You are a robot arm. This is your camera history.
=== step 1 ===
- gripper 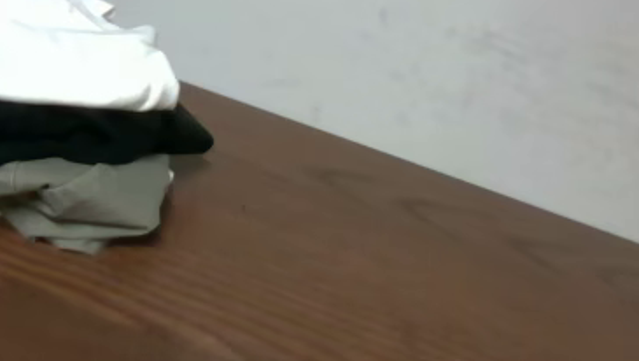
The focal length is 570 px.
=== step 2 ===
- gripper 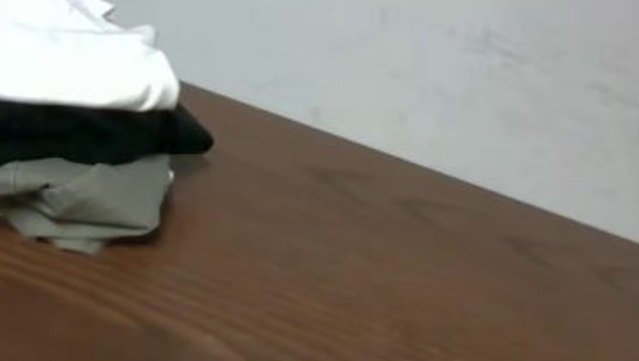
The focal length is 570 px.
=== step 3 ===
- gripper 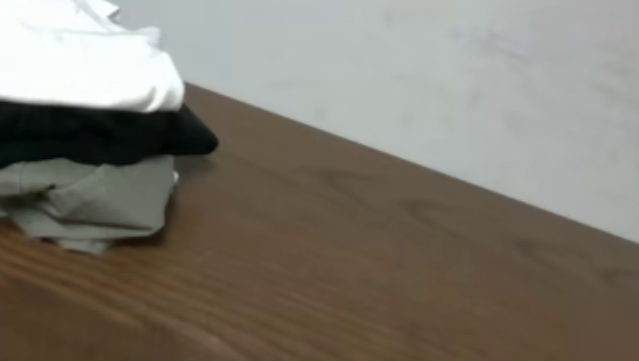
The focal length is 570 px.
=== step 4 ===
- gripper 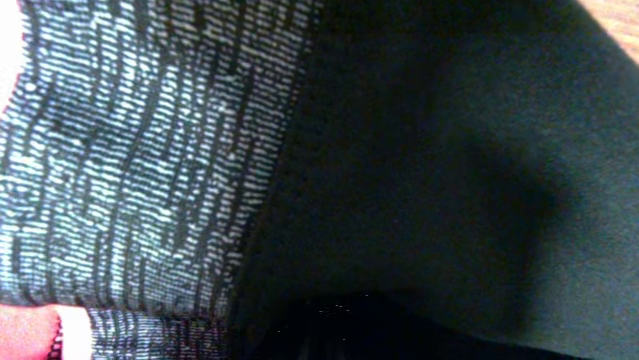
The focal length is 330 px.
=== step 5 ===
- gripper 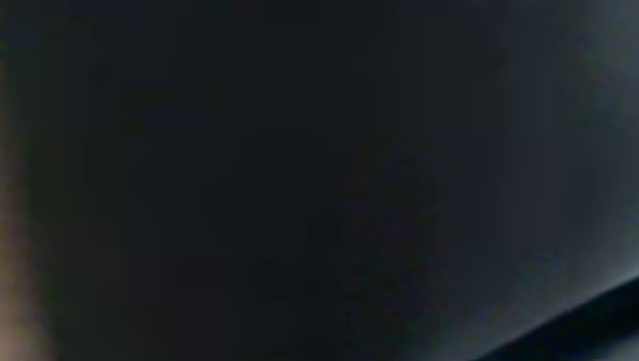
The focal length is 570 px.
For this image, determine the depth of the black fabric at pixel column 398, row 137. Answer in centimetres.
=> 8.5 cm
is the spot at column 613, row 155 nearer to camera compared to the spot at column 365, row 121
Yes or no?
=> No
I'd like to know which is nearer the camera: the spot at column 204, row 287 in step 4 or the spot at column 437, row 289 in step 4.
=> The spot at column 204, row 287 in step 4
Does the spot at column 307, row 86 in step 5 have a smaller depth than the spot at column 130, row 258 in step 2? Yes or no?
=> Yes
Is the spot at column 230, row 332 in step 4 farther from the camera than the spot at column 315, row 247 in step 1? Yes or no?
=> No
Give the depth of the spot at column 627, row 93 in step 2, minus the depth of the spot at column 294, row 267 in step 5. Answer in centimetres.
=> 46.4 cm
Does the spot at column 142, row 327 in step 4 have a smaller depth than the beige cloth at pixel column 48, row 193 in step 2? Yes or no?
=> Yes
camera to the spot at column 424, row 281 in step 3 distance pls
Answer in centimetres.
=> 43.1 cm
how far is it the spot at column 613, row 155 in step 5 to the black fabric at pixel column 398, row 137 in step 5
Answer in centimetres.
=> 4.7 cm
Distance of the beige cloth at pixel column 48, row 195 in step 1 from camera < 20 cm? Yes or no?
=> No
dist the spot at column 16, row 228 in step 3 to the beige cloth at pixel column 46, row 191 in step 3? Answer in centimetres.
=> 5.2 cm
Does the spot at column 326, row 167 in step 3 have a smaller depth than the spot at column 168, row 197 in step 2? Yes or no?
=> No
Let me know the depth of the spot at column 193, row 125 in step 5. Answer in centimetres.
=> 7.6 cm
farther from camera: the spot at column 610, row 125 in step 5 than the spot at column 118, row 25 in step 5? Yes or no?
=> Yes
